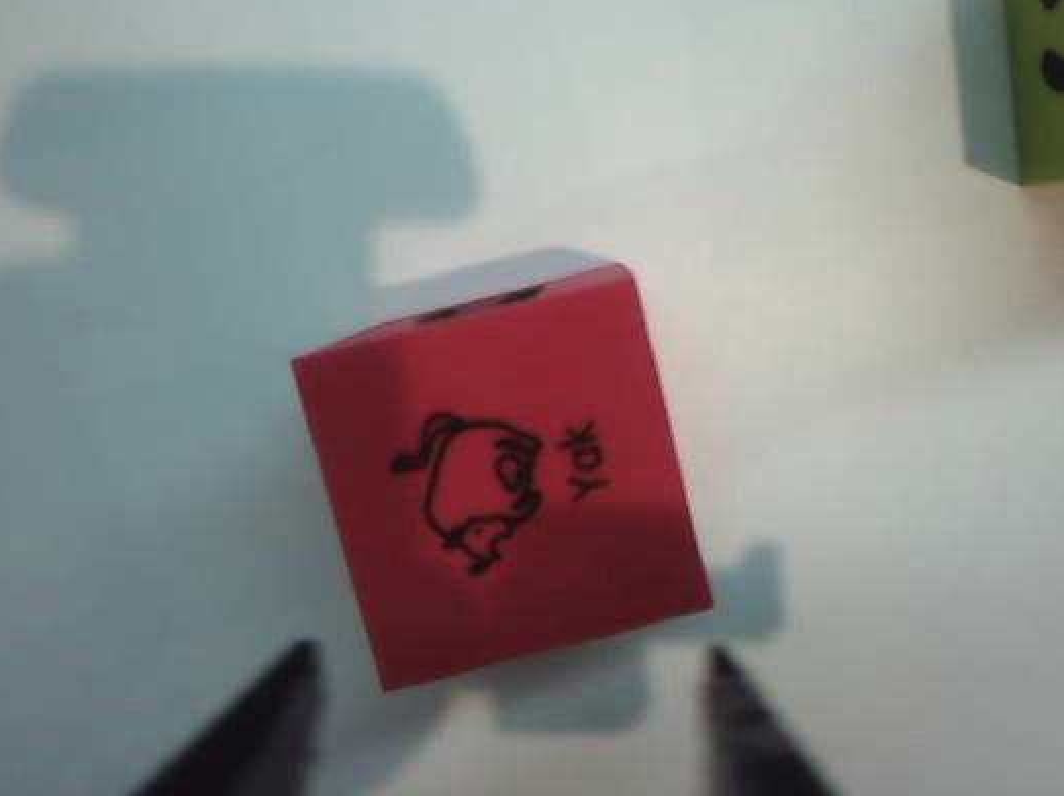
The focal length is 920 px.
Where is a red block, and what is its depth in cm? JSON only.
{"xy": [493, 439], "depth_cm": 13.0}
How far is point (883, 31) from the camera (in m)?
0.18
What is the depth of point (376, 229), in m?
0.18
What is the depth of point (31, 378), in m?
0.18
